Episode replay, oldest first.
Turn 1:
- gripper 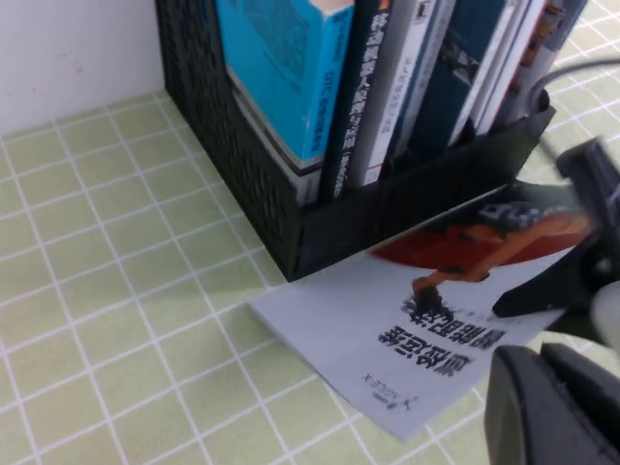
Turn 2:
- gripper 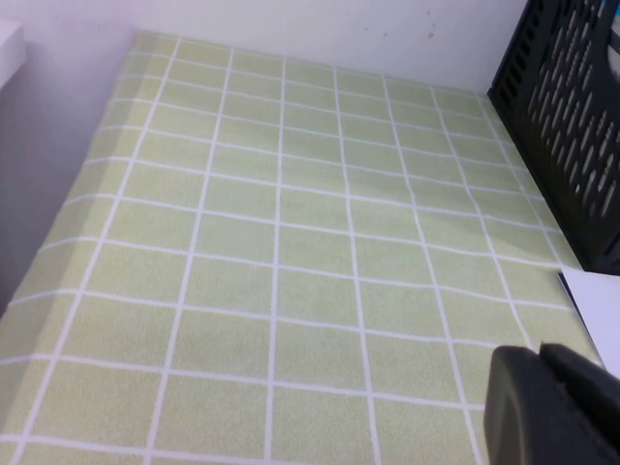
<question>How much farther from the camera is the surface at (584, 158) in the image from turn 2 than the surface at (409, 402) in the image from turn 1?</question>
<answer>9.0cm</answer>
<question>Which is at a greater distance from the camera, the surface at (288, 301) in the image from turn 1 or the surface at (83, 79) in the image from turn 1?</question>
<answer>the surface at (83, 79) in the image from turn 1</answer>
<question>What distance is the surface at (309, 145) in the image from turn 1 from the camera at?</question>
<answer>around 37.4cm</answer>
